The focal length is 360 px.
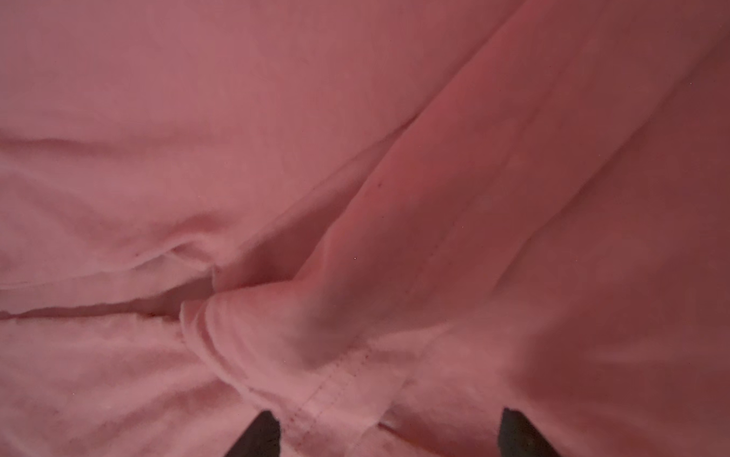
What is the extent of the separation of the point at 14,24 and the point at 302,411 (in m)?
0.207

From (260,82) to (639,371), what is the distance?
0.144 metres

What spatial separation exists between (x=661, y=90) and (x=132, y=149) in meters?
0.176

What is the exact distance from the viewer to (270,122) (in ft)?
0.417

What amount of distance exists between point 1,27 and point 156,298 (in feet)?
0.458

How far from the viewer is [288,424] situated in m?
0.141

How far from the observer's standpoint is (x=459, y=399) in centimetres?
12.4

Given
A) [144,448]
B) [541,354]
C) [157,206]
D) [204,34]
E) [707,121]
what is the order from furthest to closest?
[144,448]
[157,206]
[204,34]
[541,354]
[707,121]

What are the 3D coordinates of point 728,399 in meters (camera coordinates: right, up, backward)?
(0.097, -0.043, -0.091)

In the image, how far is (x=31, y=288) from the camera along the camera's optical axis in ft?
0.720

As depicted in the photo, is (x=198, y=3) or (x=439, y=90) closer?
(x=439, y=90)

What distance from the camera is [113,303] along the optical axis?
0.189 metres

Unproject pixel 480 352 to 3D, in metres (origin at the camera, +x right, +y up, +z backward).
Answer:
(0.037, -0.037, -0.116)

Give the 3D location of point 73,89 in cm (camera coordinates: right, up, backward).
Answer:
(-12.3, 5.5, -16.2)

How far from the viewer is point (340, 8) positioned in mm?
111

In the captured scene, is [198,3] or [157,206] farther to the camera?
[157,206]

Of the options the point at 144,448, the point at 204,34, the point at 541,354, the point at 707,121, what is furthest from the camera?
the point at 144,448

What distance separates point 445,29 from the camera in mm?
100

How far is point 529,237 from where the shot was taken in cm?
10.3

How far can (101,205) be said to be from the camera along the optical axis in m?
0.169

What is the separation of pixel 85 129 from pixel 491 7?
0.165 meters

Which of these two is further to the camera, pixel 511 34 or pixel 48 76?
pixel 48 76

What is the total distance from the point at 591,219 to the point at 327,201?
8.0 centimetres
